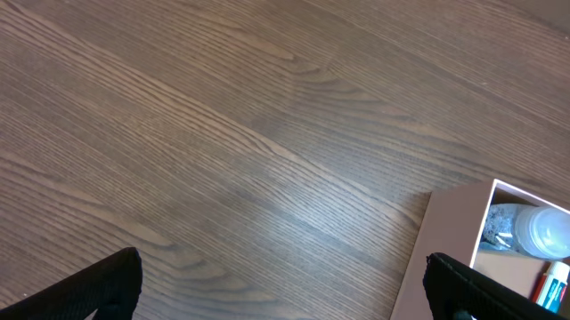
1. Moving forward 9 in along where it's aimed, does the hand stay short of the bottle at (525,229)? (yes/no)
no
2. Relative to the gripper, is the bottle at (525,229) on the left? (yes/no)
no
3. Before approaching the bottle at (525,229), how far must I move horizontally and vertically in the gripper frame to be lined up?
right 8.0 in; down 3.4 in
